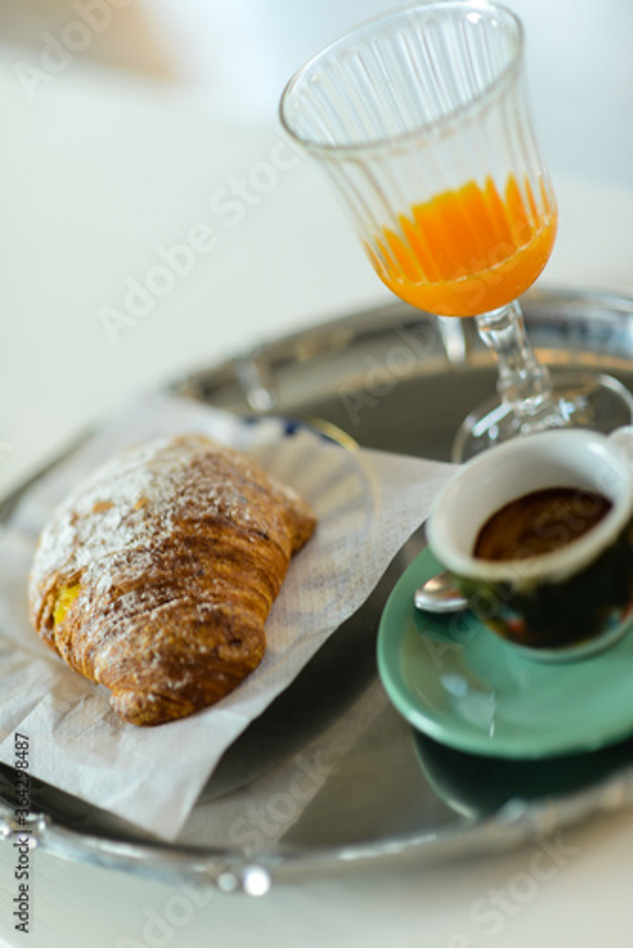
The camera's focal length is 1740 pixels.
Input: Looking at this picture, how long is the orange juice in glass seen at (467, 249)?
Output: 0.066 metres
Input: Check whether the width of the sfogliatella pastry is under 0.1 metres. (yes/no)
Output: yes
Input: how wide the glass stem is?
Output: 0.014 metres
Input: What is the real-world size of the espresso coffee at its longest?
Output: 0.045 metres
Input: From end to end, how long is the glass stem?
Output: 0.042 metres
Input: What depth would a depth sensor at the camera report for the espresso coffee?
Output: 0.553 metres
